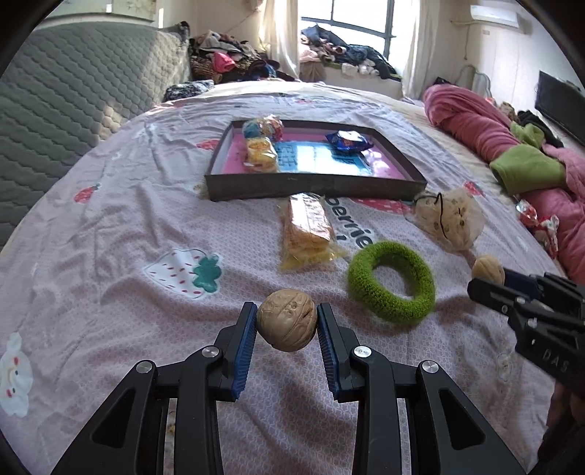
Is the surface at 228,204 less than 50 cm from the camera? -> Yep
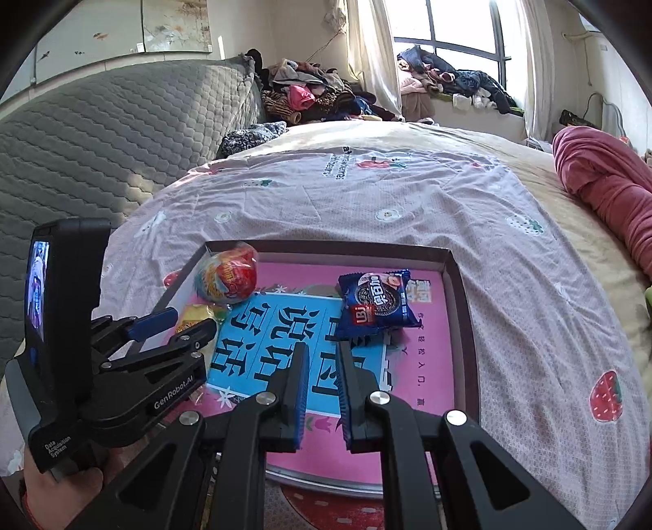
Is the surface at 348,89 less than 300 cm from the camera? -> Yep
